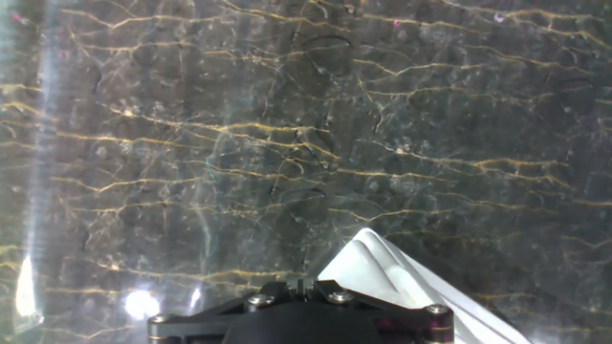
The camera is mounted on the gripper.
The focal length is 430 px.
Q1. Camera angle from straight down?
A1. 13°.

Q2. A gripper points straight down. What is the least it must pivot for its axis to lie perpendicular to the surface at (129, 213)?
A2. 0°.

